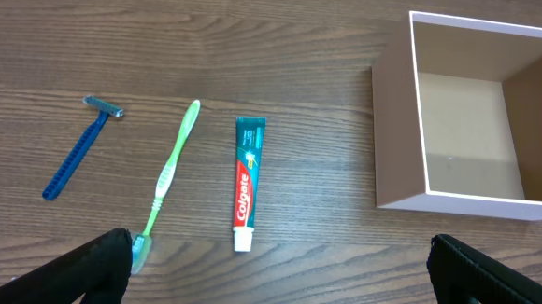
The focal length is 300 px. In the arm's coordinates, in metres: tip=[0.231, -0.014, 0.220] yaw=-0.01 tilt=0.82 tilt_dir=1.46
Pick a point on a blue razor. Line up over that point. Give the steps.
Blue razor: pixel (107, 109)
Going straight down, the gripper lands at: (255, 247)
Gap right in the picture ≈ -0.168 m
Gap up in the picture ≈ 0.139 m
Picture right, in the arm's axes = (cos(yaw), sin(yaw)) = (cos(-0.01), sin(-0.01)) = (1.000, -0.010)
Picture up, in the arm's axes = (-sin(yaw), cos(yaw)) = (0.010, 1.000)
Move = gap right × picture right + gap up × picture up = -0.168 × (1.000, -0.010) + 0.139 × (0.010, 1.000) = (-0.167, 0.141) m
Goal = tip + move = (0.231, -0.014) + (-0.167, 0.141) = (0.064, 0.127) m
Length of the move = √((-0.167)² + 0.141²) = 0.219 m
Lined up before moving (within 0.02 m)? 0.219 ≥ 0.02, so no
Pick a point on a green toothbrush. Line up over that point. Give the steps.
Green toothbrush: pixel (143, 241)
Going straight down, the gripper lands at: (255, 247)
Gap right in the picture ≈ -0.111 m
Gap up in the picture ≈ 0.003 m
Picture right, in the arm's axes = (cos(yaw), sin(yaw)) = (cos(-0.01), sin(-0.01)) = (1.000, -0.010)
Picture up, in the arm's axes = (-sin(yaw), cos(yaw)) = (0.010, 1.000)
Move = gap right × picture right + gap up × picture up = -0.111 × (1.000, -0.010) + 0.003 × (0.010, 1.000) = (-0.111, 0.004) m
Goal = tip + move = (0.231, -0.014) + (-0.111, 0.004) = (0.120, -0.010) m
Length of the move = √((-0.111)² + 0.004²) = 0.111 m
Lined up before moving (within 0.02 m)? 0.111 ≥ 0.02, so no
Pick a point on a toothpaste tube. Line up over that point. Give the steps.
Toothpaste tube: pixel (250, 125)
Going straight down, the gripper lands at: (255, 247)
Gap right in the picture ≈ -0.011 m
Gap up in the picture ≈ 0.131 m
Picture right, in the arm's axes = (cos(yaw), sin(yaw)) = (cos(-0.01), sin(-0.01)) = (1.000, -0.010)
Picture up, in the arm's axes = (-sin(yaw), cos(yaw)) = (0.010, 1.000)
Move = gap right × picture right + gap up × picture up = -0.011 × (1.000, -0.010) + 0.131 × (0.010, 1.000) = (-0.010, 0.131) m
Goal = tip + move = (0.231, -0.014) + (-0.010, 0.131) = (0.221, 0.117) m
Length of the move = √((-0.010)² + 0.131²) = 0.131 m
Lined up before moving (within 0.02 m)? 0.131 ≥ 0.02, so no
